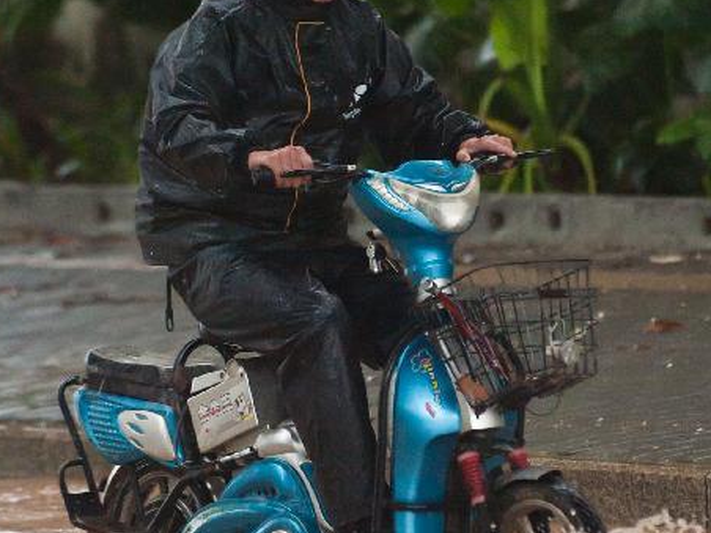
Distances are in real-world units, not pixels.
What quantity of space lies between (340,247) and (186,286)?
1.36 feet

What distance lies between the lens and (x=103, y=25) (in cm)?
3749

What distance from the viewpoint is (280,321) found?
11.4 meters

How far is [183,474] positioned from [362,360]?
2.45ft

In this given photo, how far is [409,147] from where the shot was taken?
12.2 m

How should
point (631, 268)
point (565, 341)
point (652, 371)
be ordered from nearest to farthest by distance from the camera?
point (565, 341)
point (652, 371)
point (631, 268)

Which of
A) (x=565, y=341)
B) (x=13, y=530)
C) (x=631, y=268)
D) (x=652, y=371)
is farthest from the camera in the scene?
(x=631, y=268)

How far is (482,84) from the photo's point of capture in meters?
28.7

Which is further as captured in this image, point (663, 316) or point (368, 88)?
point (663, 316)

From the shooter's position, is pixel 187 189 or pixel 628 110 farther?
pixel 628 110

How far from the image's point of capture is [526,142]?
90.7 feet

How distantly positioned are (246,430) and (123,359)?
84 cm

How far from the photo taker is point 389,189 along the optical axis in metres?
11.1

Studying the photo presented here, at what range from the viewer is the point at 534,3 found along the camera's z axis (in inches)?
1049

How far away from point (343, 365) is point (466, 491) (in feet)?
1.51

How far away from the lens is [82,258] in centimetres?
2783

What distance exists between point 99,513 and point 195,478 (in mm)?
763

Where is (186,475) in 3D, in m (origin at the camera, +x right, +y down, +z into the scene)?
(-0.44, 0.55, 12.31)

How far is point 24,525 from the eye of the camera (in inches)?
587

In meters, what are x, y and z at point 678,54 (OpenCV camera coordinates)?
(1.85, -1.22, 26.99)

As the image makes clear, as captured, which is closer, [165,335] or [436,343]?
[436,343]

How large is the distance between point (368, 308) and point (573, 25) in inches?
635

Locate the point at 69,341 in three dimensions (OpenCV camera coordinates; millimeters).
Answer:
(-1254, 332, 20704)
